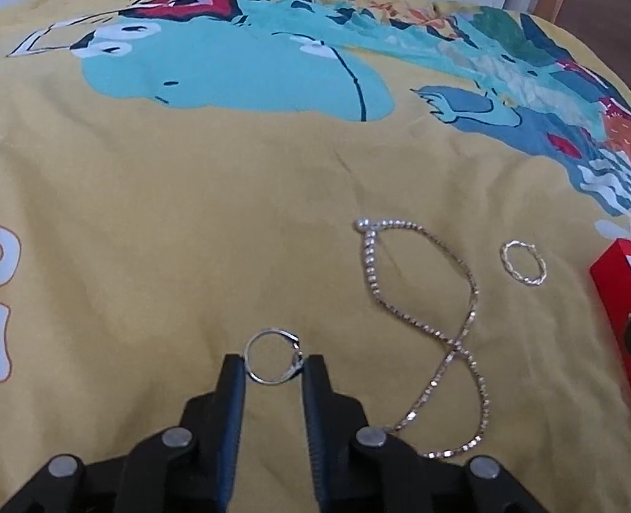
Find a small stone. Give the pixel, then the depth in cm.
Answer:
(271,357), 15.1 cm

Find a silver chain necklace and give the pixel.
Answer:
[434, 326]

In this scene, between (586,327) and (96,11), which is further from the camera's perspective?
(96,11)

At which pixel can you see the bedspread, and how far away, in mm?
[156, 196], 193 mm

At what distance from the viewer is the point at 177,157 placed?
0.218 meters

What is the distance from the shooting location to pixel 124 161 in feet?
0.677

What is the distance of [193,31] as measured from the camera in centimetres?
39.2

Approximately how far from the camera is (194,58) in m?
0.332

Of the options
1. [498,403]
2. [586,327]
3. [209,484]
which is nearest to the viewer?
[209,484]

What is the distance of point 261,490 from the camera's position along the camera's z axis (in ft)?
0.375

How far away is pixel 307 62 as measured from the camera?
37.2cm

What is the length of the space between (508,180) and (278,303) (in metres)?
0.242

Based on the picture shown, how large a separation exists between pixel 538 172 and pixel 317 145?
23.3 cm

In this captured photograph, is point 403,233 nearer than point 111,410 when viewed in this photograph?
No

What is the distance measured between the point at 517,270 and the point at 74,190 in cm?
28.1

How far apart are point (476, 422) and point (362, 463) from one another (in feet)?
0.350

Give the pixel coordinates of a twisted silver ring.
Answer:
(522, 263)

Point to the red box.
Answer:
[609, 283]

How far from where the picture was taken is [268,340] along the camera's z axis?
0.156m

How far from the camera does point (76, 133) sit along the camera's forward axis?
8.43 inches

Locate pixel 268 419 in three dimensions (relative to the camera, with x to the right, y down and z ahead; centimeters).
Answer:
(-1.7, 6.2, 13.4)

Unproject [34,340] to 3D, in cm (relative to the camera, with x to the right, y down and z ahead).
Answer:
(-11.8, 3.5, 12.4)
